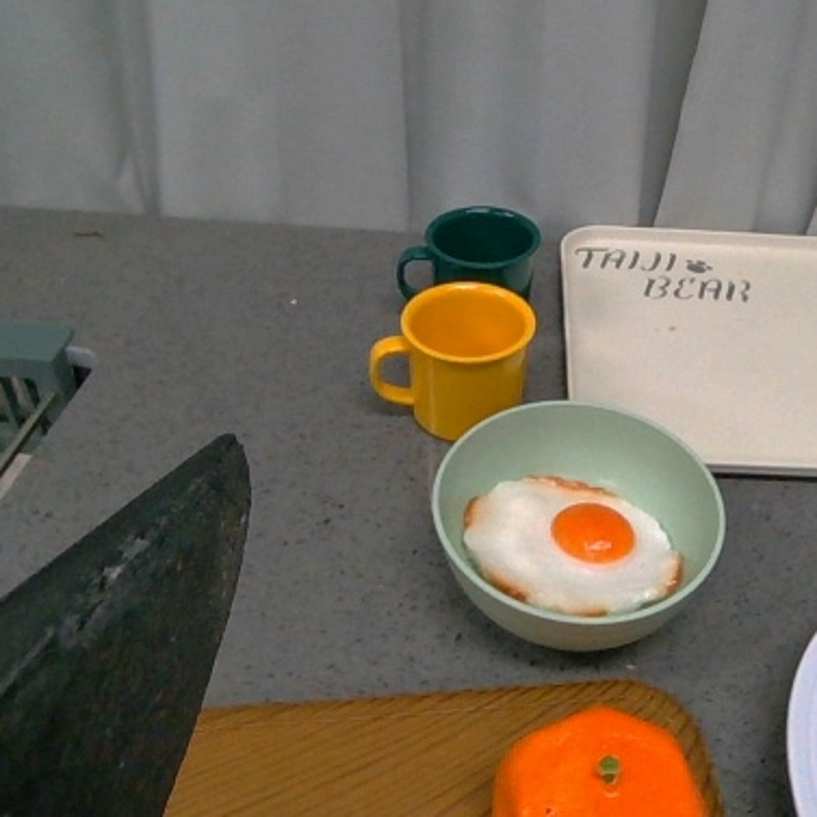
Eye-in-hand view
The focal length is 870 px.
What advance is still needed to bring the fingertips level with the egg bowl near (x=603, y=447)? Tell me briefly.
The egg bowl near (x=603, y=447): 28.2 cm.
What advance is still needed to bring the fingertips level with the yellow mug near (x=464, y=339)? Tell me briefly.
The yellow mug near (x=464, y=339): 37.0 cm.
Lateral offset, tool tip to the yellow mug near (x=464, y=339)? Tell me briefly.
Just about 4.5 cm left.
